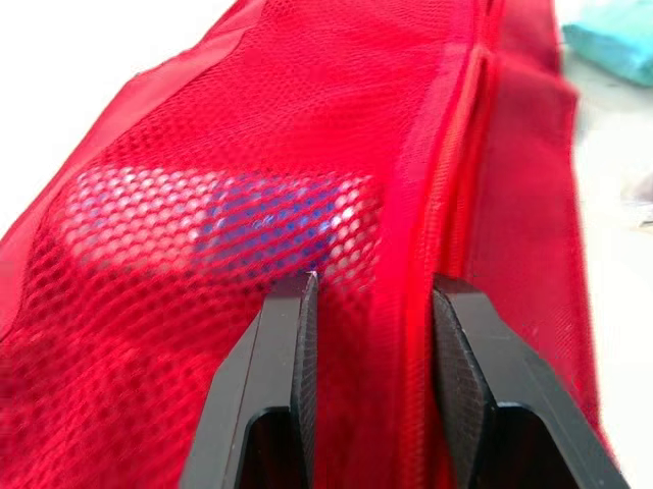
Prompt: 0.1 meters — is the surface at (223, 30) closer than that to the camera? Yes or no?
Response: No

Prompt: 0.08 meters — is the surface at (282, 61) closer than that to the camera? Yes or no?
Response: No

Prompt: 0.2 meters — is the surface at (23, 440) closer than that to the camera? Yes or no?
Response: Yes

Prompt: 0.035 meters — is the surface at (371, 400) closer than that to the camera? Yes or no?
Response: No

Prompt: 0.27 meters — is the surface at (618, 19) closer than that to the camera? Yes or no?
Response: Yes

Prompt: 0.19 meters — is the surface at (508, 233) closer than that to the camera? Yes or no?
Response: Yes

